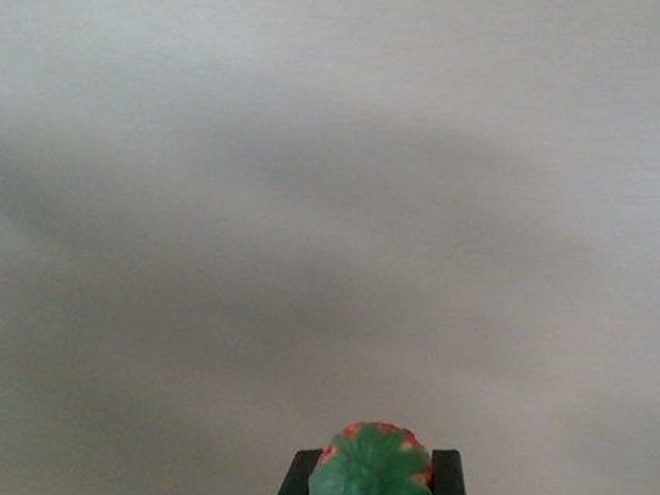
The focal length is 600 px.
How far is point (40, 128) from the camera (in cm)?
32.1
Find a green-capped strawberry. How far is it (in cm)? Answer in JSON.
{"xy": [373, 474], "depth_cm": 13.0}
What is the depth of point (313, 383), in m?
0.30
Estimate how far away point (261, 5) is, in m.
0.28
